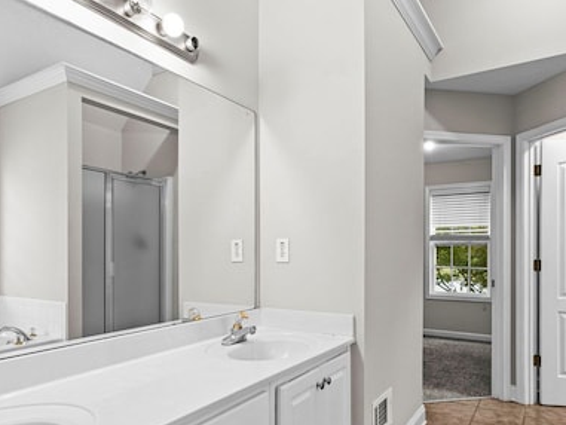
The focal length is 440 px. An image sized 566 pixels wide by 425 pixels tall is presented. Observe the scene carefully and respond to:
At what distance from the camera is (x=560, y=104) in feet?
10.3

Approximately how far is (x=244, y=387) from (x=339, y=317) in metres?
0.88

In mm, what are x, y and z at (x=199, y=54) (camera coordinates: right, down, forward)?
(-383, -721, 2090)

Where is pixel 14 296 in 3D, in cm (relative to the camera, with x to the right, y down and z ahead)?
(-81, 25, 130)

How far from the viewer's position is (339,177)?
2.14 m

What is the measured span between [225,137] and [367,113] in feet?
2.29

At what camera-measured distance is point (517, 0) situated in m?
3.07

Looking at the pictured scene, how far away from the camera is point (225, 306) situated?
213 cm

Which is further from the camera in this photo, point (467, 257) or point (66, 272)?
point (467, 257)

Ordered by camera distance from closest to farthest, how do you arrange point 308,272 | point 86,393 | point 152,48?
point 86,393 → point 152,48 → point 308,272

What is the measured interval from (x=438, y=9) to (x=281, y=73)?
5.57ft

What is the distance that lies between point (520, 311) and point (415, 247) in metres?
1.23

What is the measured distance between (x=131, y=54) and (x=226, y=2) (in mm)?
720

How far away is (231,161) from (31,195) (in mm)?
1050

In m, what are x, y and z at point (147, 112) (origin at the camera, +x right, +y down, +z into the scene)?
(-0.54, -0.40, 1.80)

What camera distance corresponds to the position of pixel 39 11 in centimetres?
145

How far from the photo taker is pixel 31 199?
4.45ft

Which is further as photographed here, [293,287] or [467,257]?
[467,257]

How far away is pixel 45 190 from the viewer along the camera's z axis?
1399 millimetres

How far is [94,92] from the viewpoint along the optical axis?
1607 millimetres

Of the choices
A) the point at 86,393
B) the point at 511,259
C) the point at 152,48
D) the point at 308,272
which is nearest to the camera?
the point at 86,393

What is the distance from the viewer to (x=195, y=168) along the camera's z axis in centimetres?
205

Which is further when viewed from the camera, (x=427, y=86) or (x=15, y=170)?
(x=427, y=86)
